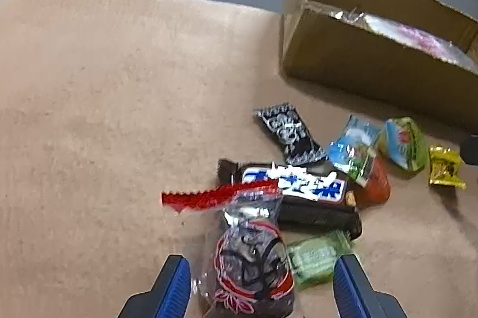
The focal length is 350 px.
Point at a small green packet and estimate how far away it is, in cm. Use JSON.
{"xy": [312, 258], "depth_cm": 16.7}
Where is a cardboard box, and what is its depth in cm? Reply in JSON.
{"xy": [327, 50], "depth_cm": 24.5}
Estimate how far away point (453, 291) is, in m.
0.179
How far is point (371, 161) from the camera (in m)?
0.210
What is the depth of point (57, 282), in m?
0.131
